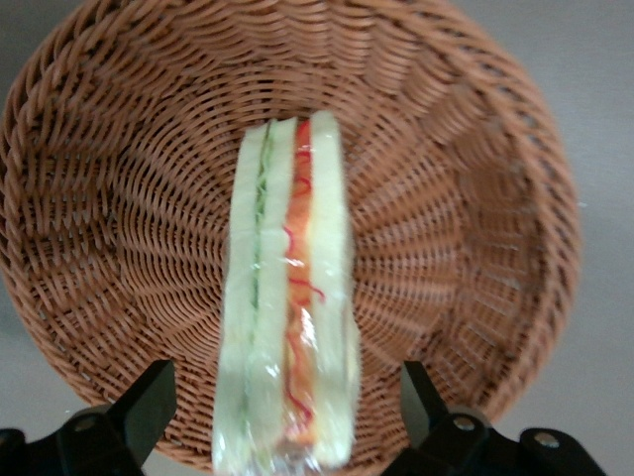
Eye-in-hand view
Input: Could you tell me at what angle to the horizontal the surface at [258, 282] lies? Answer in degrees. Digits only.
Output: 46
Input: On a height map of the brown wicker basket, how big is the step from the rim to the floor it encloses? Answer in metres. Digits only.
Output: 0.043
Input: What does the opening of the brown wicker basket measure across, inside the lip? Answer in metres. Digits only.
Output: 0.277
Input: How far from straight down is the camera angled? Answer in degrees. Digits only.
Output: 22
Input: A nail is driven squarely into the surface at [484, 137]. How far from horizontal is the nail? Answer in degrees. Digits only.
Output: 29
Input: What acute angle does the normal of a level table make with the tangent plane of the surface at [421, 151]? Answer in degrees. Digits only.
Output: 80
